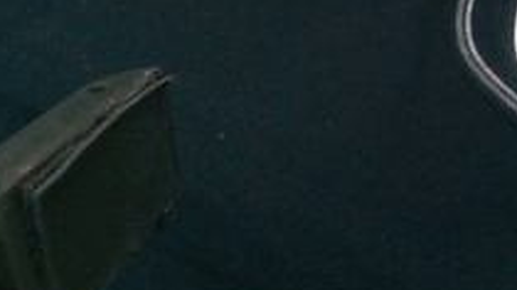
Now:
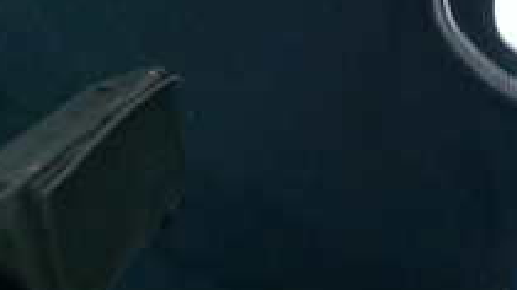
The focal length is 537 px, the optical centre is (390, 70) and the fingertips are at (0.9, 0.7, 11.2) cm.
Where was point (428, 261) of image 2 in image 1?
[464, 282]
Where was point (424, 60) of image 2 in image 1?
[451, 89]
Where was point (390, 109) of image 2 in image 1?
[419, 135]
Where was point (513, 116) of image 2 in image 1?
out of view
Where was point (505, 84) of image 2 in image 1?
out of view
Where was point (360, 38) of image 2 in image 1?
[387, 67]
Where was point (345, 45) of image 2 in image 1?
[373, 74]
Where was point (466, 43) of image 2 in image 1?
[491, 74]
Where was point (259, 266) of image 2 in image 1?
[296, 284]
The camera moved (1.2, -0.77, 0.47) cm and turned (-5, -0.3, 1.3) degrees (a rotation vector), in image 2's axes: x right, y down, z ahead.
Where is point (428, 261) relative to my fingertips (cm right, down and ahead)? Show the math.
In image 1: (464, 282)
Lens distortion: small
Corrected for the turn = (464, 282) rotated by (5, 0.3, -1.3) degrees = (469, 228)
Shift in x = 469 − 428 = 41 px
Pixels from centre = 469 − 390 = 79 px
Depth = (focal length × move right − pixels from centre × move ahead) ÷ shift = (537 × 1.2 − 79 × 0.47) ÷ 41 = (644.4 − 37.13) ÷ 41 = 607.27 ÷ 41 = 14.8 cm
Right of the camera = (x − centre x) × depth ÷ focal length = (428 − 390) × 14.8 ÷ 537 = 1.0 cm
Down from the camera = (y − centre y) × depth ÷ focal length = (261 − 70) × 14.8 ÷ 537 = 5.3 cm
Offset = (right, down, depth) − fingertips = (1.0, 5.3, 14.8) − (0.9, 0.7, 11.2) = (0.1, 4.6, 3.6) cm
Between the fingers? no
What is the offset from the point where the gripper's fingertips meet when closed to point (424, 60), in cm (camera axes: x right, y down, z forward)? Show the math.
In image 1: (451, 89)
Lens distortion: small
Corrected for the turn = (451, 89) rotated by (5, 0.3, -1.3) degrees = (454, 41)
Shift in x = 454 − 424 = 30 px
Pixels from centre = 454 − 390 = 64 px
Depth = (focal length × move right − pixels from centre × move ahead) ÷ shift = (537 × 1.2 − 64 × 0.47) ÷ 30 = (644.4 − 30.08) ÷ 30 = 614.32 ÷ 30 = 20.5 cm
Right of the camera = (x − centre x) × depth ÷ focal length = (424 − 390) × 20.5 ÷ 537 = 1.3 cm
Down from the camera = (y − centre y) × depth ÷ focal length = (60 − 70) × 20.5 ÷ 537 = -0.4 cm
Offset = (right, down, depth) − fingertips = (1.3, -0.4, 20.5) − (0.9, 0.7, 11.2) = (0.4, -1.1, 9.3) cm
Between the fingers? no
